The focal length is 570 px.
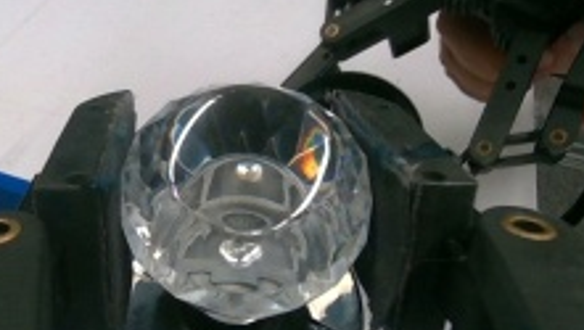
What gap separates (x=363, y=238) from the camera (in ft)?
0.31

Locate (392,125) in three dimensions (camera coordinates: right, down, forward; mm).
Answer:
(17, -7, 102)

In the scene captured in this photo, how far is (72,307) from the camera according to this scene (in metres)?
0.08

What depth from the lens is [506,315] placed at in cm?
7.0

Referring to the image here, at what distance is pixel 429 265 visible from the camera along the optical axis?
87mm

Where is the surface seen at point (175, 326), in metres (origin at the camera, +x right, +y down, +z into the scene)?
(-0.022, 0.031, 0.108)

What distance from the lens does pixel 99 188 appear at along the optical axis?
0.252ft

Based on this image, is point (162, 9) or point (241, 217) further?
point (162, 9)

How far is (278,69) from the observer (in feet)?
1.24

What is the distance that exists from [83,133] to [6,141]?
0.25 meters

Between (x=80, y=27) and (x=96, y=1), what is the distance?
35mm

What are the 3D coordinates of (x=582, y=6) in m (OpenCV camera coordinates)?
(0.096, -0.053, 0.210)

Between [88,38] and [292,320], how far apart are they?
12.83 inches

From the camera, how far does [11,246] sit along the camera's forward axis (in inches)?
2.71

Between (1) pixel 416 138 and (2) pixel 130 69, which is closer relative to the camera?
(1) pixel 416 138

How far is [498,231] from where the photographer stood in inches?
3.14

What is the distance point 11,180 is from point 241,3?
0.750ft

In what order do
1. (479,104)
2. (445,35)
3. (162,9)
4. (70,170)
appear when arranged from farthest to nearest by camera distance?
(162,9), (479,104), (445,35), (70,170)

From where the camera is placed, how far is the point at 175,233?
8.6cm

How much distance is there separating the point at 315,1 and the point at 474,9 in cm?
22.8

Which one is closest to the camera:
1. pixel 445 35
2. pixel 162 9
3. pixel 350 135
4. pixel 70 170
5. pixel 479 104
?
pixel 70 170

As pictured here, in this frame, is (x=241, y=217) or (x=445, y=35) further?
(x=445, y=35)

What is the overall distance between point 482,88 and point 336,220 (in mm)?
192
